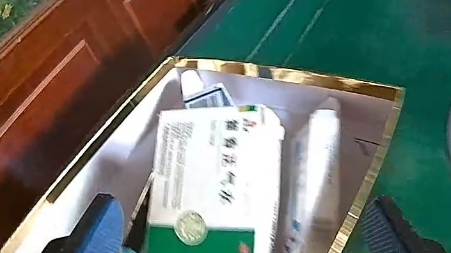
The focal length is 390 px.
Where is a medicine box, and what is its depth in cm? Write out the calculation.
Pixel: (213, 187)
Edges: (151, 176), (280, 195)
Apparent size = √((280 - 151)² + (195 - 176)²) = 130 px
Real size ≈ 7.9 cm
Distance from the camera = focal length · real size / apparent size = 390 · 7.9 / 130 = 23.7 cm
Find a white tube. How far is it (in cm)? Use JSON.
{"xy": [313, 184], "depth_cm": 23.6}
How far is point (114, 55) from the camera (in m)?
1.153
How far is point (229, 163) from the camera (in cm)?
22.2
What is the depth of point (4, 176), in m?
0.873
